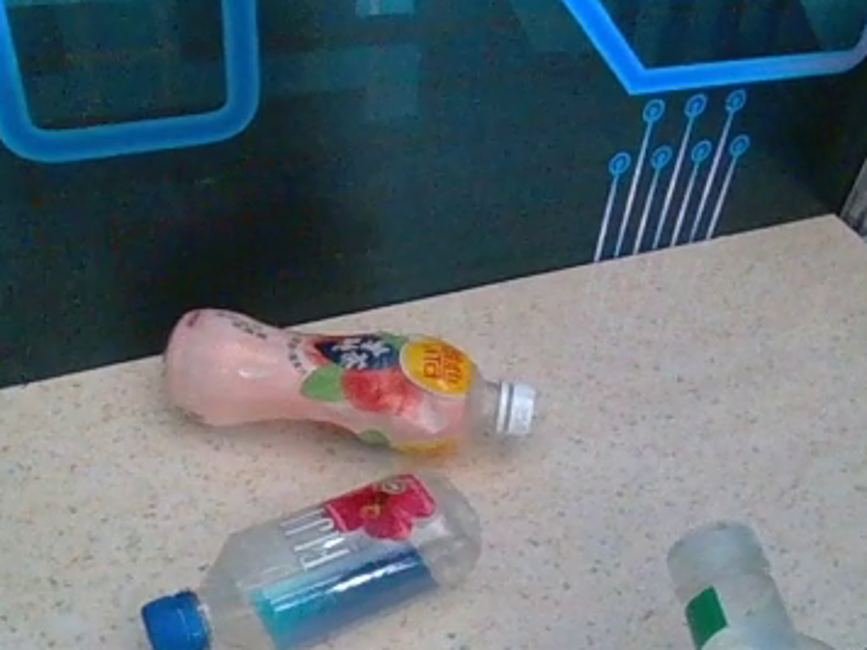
(1) Width across the blue-capped bottle @ [305, 573], please.
Solution: 5.9 centimeters
(2) How much is the distance from the blue cap @ [176, 617] to the pink bottle @ [407, 395]?
Solution: 17.1 centimeters
(3) Could you tell me how long the blue-capped bottle @ [305, 573] is in the real world?
Solution: 16.4 centimeters
(4) What is the depth value of the blue cap?
Solution: 42.5 centimeters
